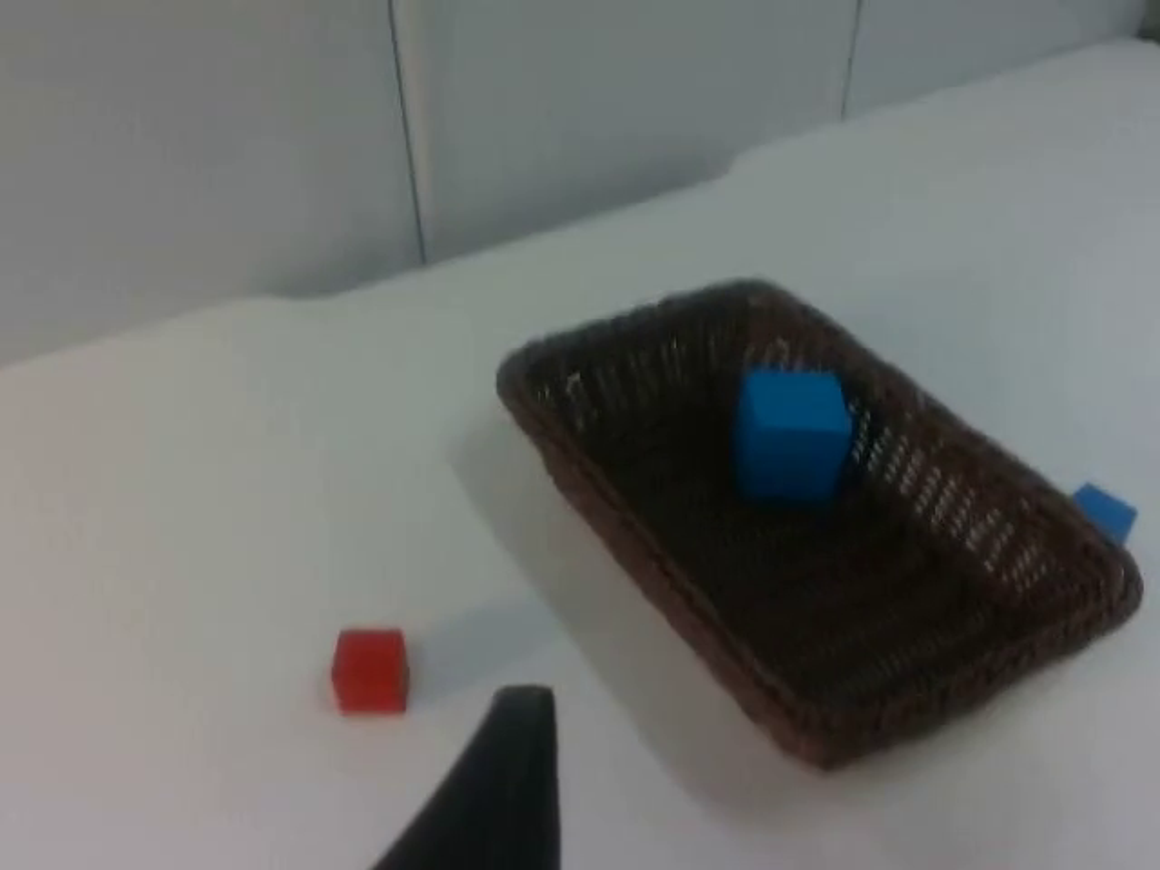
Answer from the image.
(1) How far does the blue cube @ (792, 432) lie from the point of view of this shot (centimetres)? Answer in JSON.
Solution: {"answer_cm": 55.7}
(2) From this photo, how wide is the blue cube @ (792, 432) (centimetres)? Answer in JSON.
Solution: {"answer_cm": 6.4}
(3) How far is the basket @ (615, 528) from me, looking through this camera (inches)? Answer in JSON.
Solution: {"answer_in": 19.8}
